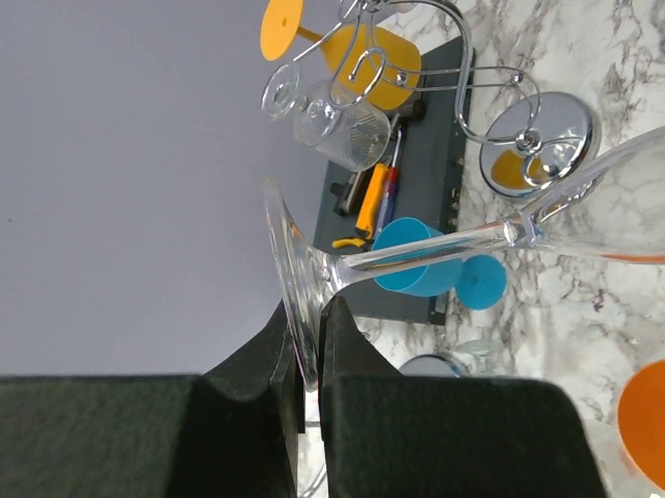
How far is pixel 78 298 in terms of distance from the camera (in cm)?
57.0

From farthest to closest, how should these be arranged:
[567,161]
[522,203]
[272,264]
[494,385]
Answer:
[272,264]
[522,203]
[567,161]
[494,385]

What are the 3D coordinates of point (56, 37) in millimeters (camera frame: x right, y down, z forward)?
(-387, -300, 559)

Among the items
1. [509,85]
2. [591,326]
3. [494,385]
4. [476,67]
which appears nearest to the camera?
[494,385]

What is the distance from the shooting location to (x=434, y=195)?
1.916 feet

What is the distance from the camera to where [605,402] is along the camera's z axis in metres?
0.405

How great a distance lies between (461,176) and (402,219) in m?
0.206

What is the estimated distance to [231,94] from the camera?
0.721m

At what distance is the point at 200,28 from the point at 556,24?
55.5cm

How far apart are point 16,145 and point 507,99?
26.56 inches

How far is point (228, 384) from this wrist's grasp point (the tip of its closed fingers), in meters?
0.079

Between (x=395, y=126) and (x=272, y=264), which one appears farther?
(x=272, y=264)

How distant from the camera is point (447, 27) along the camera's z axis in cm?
71.4

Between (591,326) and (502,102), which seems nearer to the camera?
(591,326)

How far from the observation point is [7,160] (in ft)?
1.717

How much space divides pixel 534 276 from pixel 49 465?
0.530m

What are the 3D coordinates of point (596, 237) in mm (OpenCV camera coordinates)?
(90, -6, 139)

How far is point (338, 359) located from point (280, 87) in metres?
0.325

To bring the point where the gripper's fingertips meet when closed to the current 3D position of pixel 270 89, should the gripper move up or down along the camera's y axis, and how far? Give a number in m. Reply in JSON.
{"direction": "up", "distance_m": 0.168}

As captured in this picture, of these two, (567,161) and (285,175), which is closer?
(567,161)

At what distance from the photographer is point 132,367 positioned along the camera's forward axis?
24.07 inches

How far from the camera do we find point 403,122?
65.5 cm

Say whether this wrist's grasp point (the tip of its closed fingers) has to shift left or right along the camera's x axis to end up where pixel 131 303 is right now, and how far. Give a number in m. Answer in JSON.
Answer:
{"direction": "left", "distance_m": 0.303}

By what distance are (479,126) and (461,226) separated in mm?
158

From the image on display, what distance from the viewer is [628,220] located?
13.6 centimetres

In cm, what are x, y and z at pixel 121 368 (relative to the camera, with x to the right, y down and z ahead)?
(-32.0, 17.1, 60.2)

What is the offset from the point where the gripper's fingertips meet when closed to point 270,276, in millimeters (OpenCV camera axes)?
(-115, 23, 614)
